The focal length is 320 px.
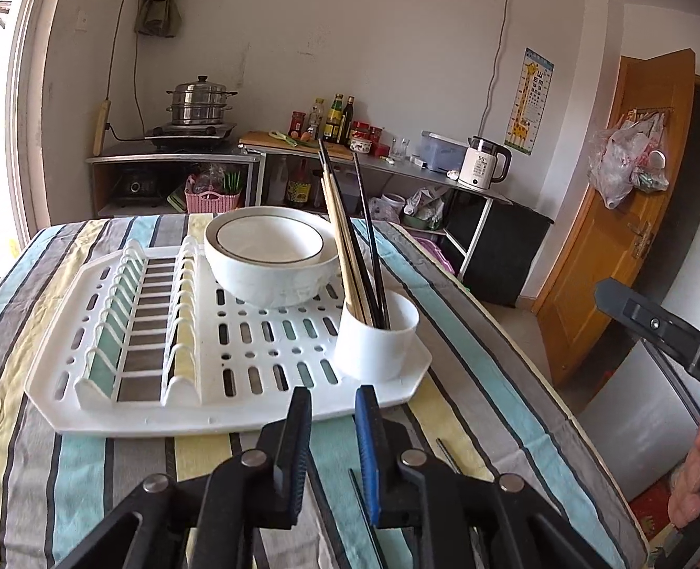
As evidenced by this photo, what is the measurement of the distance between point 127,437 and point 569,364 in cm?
180.6

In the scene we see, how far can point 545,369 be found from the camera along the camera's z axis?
1546mm

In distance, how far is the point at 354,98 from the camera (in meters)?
1.426

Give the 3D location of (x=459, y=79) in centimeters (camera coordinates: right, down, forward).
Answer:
(60.2, -111.6, 142.2)

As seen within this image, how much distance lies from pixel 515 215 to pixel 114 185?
2089mm

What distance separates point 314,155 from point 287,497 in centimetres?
119.5

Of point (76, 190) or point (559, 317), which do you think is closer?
point (76, 190)

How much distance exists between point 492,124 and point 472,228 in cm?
67.2

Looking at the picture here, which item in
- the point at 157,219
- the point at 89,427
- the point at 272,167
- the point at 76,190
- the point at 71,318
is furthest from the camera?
the point at 272,167

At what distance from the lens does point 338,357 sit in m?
0.294

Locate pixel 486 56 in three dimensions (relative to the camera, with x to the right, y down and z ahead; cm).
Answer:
(77.6, -128.7, 134.9)

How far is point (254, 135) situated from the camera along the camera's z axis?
1223 millimetres

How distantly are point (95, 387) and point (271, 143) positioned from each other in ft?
3.675

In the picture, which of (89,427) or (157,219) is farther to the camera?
(157,219)

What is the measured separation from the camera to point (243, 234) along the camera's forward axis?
357mm

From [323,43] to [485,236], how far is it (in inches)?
53.93

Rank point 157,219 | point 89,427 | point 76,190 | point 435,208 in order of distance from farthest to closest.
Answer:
point 435,208 > point 76,190 > point 157,219 > point 89,427

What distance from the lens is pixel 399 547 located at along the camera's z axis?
165 millimetres

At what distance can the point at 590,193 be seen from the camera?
1.577 meters

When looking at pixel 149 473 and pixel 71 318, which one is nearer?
pixel 149 473

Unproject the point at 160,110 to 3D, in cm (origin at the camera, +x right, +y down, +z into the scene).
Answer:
(-93.0, -90.8, 124.9)

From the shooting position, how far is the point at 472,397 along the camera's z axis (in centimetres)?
30.9

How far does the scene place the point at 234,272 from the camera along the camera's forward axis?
0.288 meters
